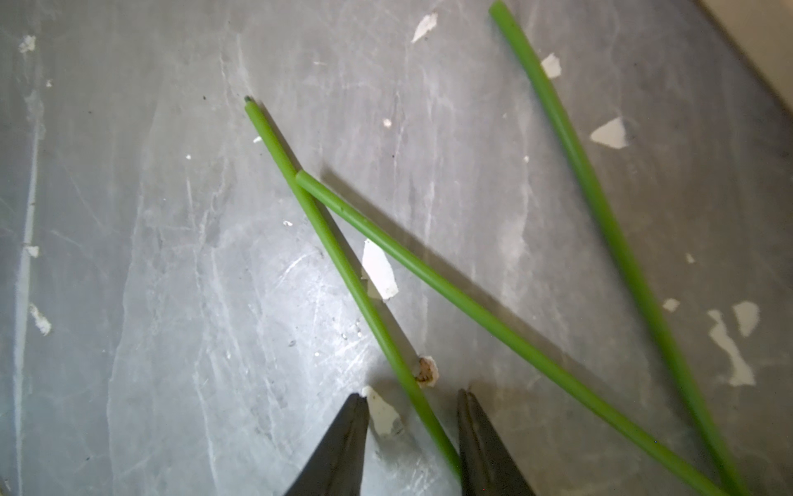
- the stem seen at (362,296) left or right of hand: left
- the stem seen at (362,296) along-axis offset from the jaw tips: 1.9 cm
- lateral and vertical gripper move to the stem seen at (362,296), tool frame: left 1.6 cm and up 3.0 cm
